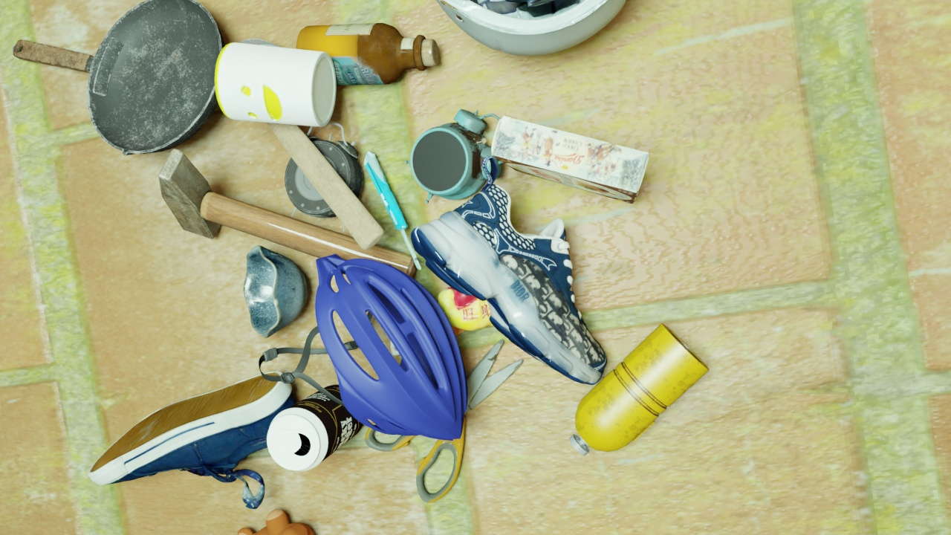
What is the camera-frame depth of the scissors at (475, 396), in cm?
82.2
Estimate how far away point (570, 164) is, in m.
0.68
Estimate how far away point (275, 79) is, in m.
0.70
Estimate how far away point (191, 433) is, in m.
0.80
